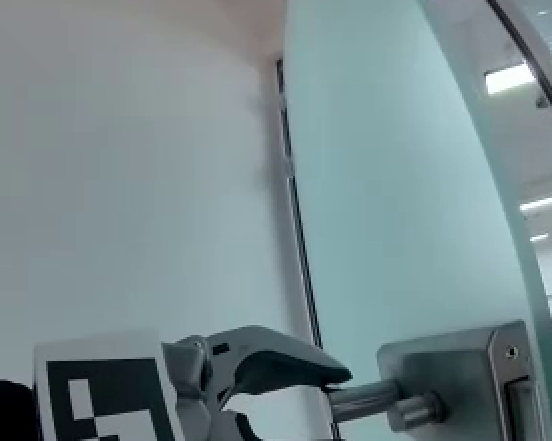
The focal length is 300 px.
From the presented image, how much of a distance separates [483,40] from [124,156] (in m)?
2.989

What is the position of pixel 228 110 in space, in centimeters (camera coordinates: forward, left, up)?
(110.9, 17.2, 37.8)

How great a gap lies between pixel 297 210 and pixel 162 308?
1.953 ft

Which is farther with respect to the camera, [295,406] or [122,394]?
[295,406]

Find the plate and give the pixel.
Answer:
[509, 394]

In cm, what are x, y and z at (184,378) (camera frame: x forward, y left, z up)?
(14.6, 5.2, -7.7)

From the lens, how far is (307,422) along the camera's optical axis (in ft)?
2.617

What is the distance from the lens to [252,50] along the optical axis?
1374 mm

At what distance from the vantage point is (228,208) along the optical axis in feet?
3.097

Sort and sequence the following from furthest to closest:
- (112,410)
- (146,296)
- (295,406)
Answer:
(295,406)
(146,296)
(112,410)

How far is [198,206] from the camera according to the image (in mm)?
858

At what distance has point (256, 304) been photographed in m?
0.875

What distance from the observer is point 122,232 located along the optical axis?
0.672 meters

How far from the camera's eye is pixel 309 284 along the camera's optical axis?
986 mm

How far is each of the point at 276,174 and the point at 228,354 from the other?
3.336ft

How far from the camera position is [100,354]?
0.126m

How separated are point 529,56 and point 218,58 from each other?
3.429 ft

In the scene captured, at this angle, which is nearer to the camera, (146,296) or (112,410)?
(112,410)
